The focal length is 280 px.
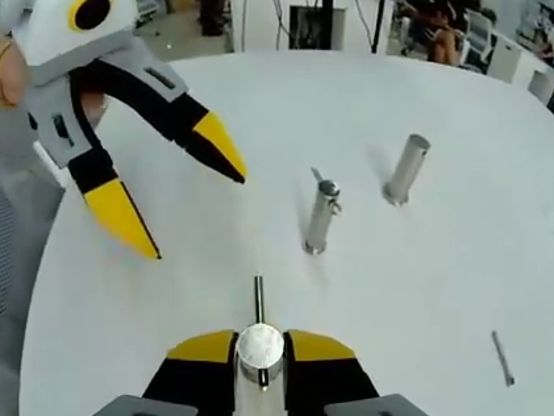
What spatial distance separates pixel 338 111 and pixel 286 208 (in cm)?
17.7

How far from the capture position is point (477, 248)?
0.21 metres

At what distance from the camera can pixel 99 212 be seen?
11.6 cm

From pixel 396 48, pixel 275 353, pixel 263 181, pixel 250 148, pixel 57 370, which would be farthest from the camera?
pixel 396 48

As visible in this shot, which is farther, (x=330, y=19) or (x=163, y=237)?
(x=330, y=19)

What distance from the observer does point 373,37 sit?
167.3 centimetres

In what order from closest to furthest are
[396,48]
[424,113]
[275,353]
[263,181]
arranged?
[275,353], [263,181], [424,113], [396,48]

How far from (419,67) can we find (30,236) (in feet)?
2.34

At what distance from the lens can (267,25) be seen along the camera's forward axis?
1600mm

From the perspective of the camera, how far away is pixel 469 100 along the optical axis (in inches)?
16.42

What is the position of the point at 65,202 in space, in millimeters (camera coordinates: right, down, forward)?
(-214, -6, 225)

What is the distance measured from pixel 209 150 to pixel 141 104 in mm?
58

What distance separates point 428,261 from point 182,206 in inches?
8.32

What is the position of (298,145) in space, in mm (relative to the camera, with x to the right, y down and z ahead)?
(23, -65, 286)

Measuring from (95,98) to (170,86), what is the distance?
0.202ft

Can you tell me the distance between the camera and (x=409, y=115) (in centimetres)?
34.7

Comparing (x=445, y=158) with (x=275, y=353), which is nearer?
(x=275, y=353)

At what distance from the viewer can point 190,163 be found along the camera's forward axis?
263 mm

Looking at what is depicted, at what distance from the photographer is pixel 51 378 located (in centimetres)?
12.1

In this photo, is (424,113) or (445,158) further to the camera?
(424,113)

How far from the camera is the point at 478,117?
1.237 ft

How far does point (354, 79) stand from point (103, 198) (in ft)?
1.35

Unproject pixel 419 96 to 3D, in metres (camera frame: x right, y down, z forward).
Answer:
(0.237, -0.180, 0.391)
